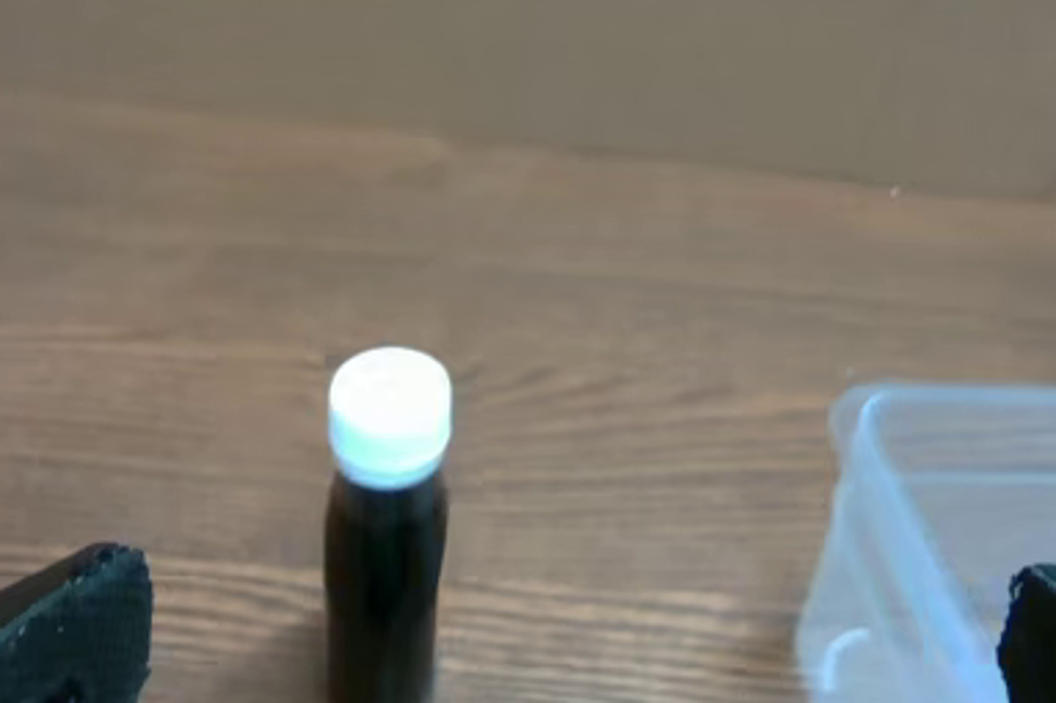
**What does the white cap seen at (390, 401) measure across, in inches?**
Roughly 1.1 in.

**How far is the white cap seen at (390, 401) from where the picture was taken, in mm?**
Roughly 216 mm.

